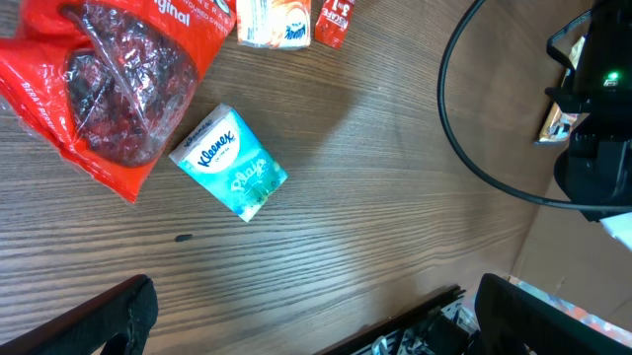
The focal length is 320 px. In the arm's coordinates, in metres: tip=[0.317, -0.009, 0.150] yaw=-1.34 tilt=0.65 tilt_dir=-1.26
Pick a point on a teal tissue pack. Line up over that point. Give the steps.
Teal tissue pack: at (222, 157)
Where the gripper would land: (176, 157)
Gap right in the image ≈ 0.027 m
Gap up in the image ≈ -0.002 m
Image right, in the arm's axes = (cos(yaw), sin(yaw)) = (cos(-1.34), sin(-1.34)) = (0.229, -0.973)
Image up, in the arm's axes = (-sin(yaw), cos(yaw)) = (0.973, 0.229)
Move = gap right × image right + gap up × image up = 0.027 × (0.229, -0.973) + (-0.002) × (0.973, 0.229) = (0.004, -0.027) m
New position = tip + move = (0.317, -0.009) + (0.004, -0.027) = (0.321, -0.036) m
Distance to move = √(0.004² + (-0.027)²) = 0.027 m
Lined up before the move (within 0.02 m)? 0.027 ≥ 0.02, so no
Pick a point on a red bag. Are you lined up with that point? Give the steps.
Red bag: at (106, 59)
Where the gripper would land: (176, 157)
Gap right in the image ≈ -0.029 m
Gap up in the image ≈ 0.061 m
Image right, in the arm's axes = (cos(yaw), sin(yaw)) = (cos(-1.34), sin(-1.34)) = (0.229, -0.973)
Image up, in the arm's axes = (-sin(yaw), cos(yaw)) = (0.973, 0.229)
Move = gap right × image right + gap up × image up = -0.029 × (0.229, -0.973) + 0.061 × (0.973, 0.229) = (0.053, 0.042) m
New position = tip + move = (0.317, -0.009) + (0.053, 0.042) = (0.370, 0.033) m
Distance to move = √(0.053² + 0.042²) = 0.068 m
Lined up (within 0.02 m)? 0.068 ≥ 0.02, so no
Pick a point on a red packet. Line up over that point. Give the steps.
Red packet: at (332, 25)
Where the gripper would land: (176, 157)
Gap right in the image ≈ 0.139 m
Gap up in the image ≈ 0.081 m
Image right, in the arm's axes = (cos(yaw), sin(yaw)) = (cos(-1.34), sin(-1.34)) = (0.229, -0.973)
Image up, in the arm's axes = (-sin(yaw), cos(yaw)) = (0.973, 0.229)
Move = gap right × image right + gap up × image up = 0.139 × (0.229, -0.973) + 0.081 × (0.973, 0.229) = (0.111, -0.117) m
New position = tip + move = (0.317, -0.009) + (0.111, -0.117) = (0.428, -0.126) m
Distance to move = √(0.111² + (-0.117)²) = 0.161 m
Lined up before the move (within 0.02 m)? 0.161 ≥ 0.02, so no
